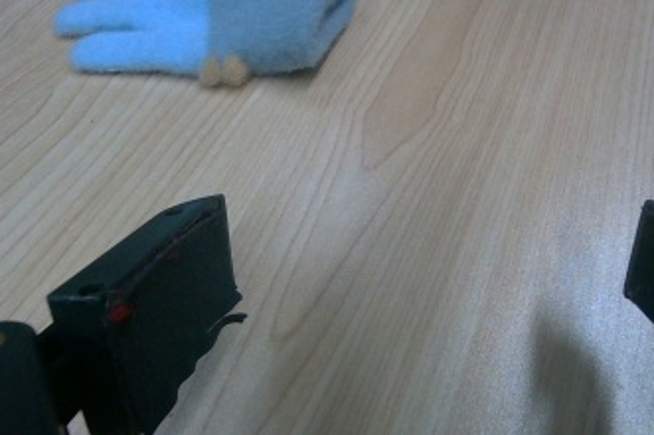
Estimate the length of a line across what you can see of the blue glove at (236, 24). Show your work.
Actual size ≈ 12.5 cm
Endpoints: (56, 24), (346, 24)
Apparent size = 346 - 56 = 290 px
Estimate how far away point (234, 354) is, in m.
0.11
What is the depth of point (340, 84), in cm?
16.2
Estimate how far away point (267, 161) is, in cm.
14.3
